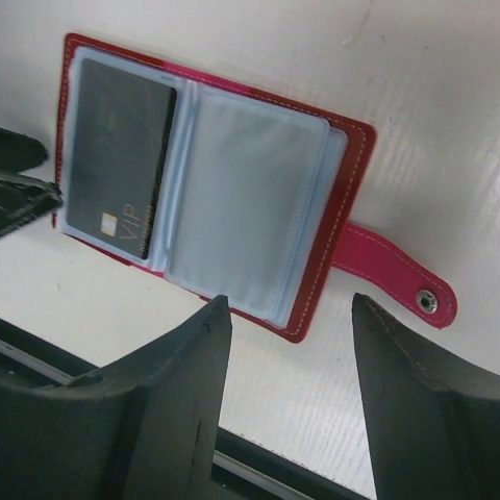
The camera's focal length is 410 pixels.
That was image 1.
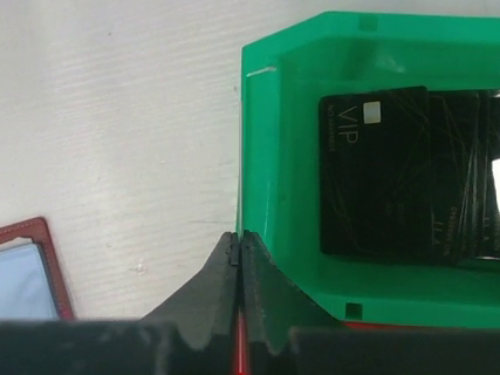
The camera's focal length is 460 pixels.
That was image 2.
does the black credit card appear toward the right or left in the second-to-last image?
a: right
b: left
b
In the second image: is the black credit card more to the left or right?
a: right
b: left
a
